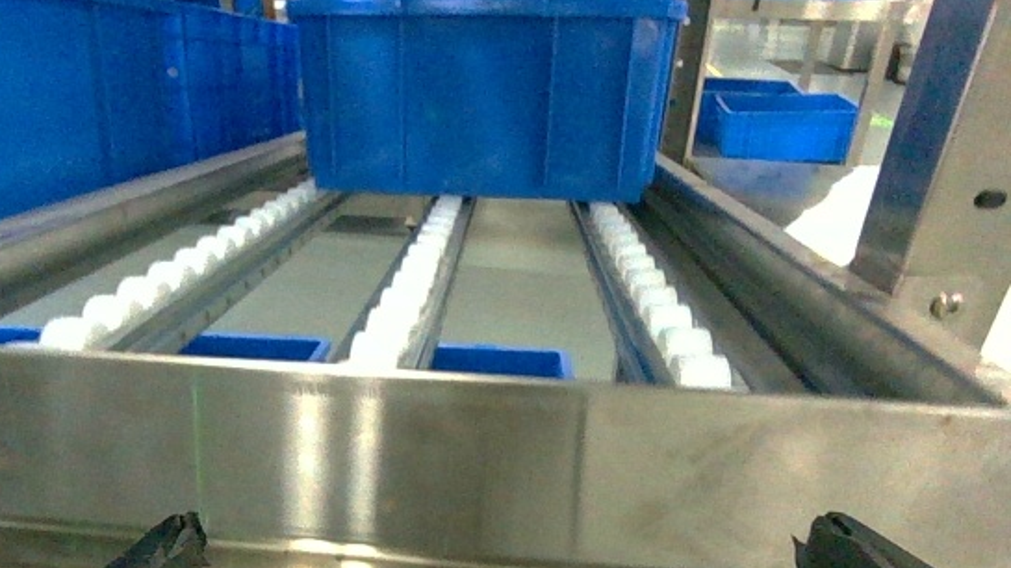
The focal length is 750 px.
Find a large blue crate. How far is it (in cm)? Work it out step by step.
Location: (488, 49)
Opposite edges: (303, 53), (670, 53)
Span in pixels = 670 - 303 = 367 px
Real span ≈ 31.9 cm
Depth = focal length · real span / span in pixels = 750 · 31.9 / 367 = 65.2 cm
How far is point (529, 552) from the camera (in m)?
0.260
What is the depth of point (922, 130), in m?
0.310
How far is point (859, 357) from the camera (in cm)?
31.6
